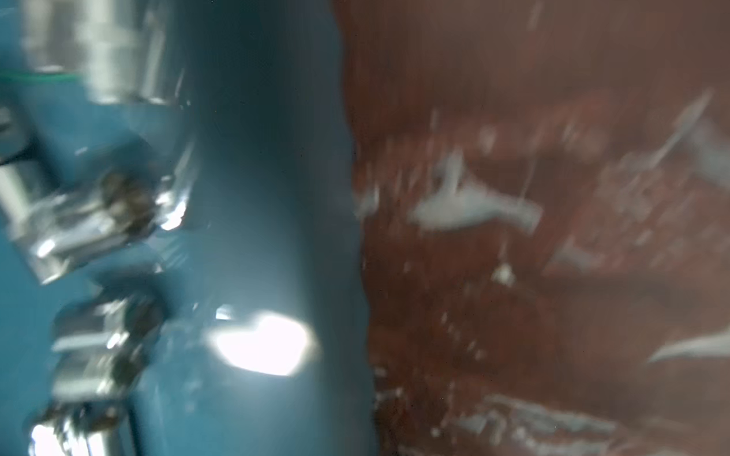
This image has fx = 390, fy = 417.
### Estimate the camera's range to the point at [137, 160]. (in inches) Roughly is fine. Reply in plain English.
The camera sees the point at [137, 160] at a depth of 3 inches.

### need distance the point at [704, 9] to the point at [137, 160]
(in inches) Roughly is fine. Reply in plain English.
distance from the point at [704, 9] to the point at [137, 160] is roughly 4 inches

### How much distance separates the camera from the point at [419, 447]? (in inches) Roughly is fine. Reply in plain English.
The point at [419, 447] lies at roughly 4 inches from the camera.

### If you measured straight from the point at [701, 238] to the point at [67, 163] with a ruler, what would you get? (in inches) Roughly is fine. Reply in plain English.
A string stretched from the point at [701, 238] to the point at [67, 163] would measure 5 inches.

